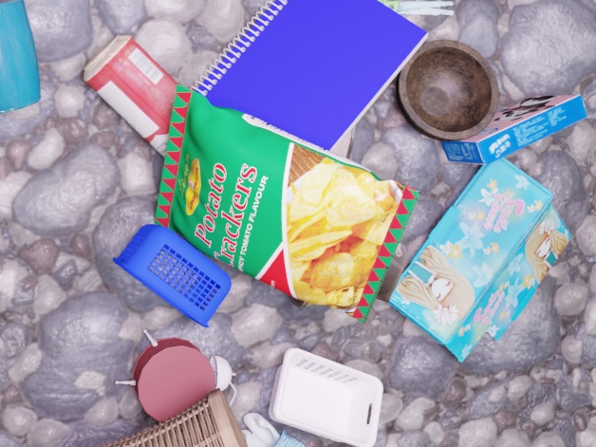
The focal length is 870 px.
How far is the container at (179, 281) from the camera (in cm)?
91.9
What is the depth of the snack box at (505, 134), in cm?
105.2
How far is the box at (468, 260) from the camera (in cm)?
106.0
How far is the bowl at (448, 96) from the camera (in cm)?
103.3
